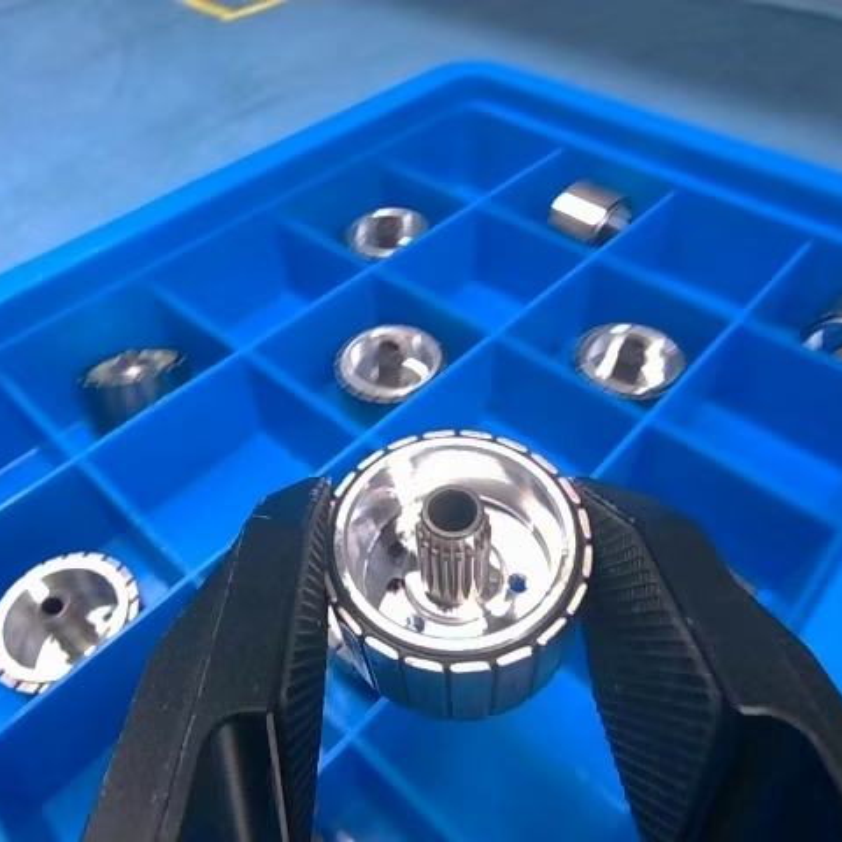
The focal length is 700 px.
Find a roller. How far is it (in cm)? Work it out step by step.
Position in the image: (453, 569)
Opposite edges: (447, 715), (472, 434)
Span in the image = √((472 − 447)² + (715 − 434)²) = 282 px
Real span ≈ 3.7 cm
Distance = focal length × real span / span in the image = 700 × 3.7 / 282 = 9.2 cm
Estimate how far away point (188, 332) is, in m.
0.227
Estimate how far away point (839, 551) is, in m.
0.144
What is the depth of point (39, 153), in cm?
39.9
